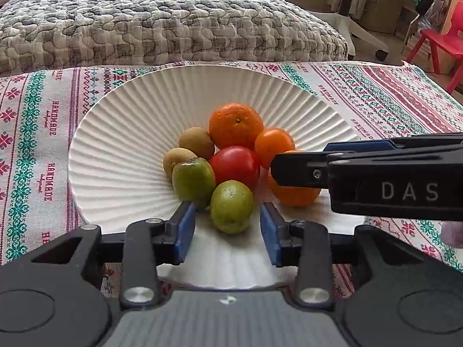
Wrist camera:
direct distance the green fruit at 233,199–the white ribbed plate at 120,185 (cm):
7
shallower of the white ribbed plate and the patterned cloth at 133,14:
white ribbed plate
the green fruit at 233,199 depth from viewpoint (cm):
17
